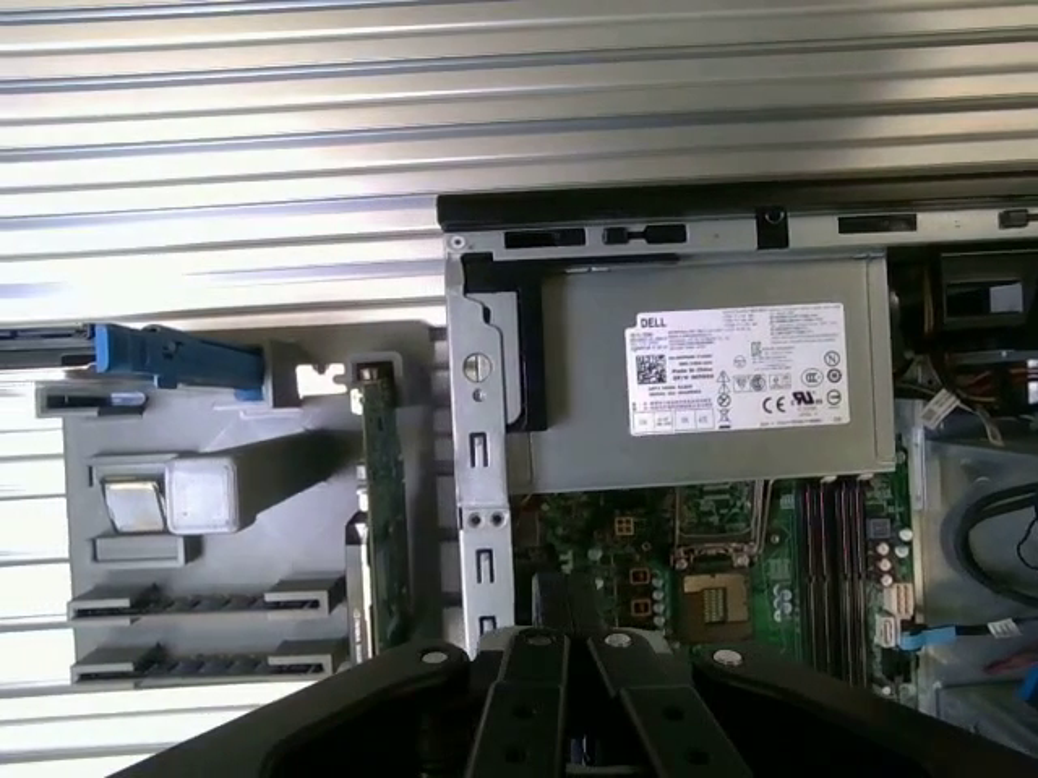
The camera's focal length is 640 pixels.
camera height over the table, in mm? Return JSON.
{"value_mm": 375}
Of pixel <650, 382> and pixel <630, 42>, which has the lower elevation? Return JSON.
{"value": "pixel <630, 42>"}
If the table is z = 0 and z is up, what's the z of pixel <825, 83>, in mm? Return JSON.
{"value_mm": 0}
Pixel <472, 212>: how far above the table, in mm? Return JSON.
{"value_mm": 165}
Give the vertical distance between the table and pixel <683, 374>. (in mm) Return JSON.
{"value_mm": 151}
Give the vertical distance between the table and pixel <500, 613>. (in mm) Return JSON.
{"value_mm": 167}
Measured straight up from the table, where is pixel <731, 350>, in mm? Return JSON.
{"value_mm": 150}
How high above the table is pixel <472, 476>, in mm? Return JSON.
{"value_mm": 167}
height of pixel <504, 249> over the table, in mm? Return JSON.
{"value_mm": 162}
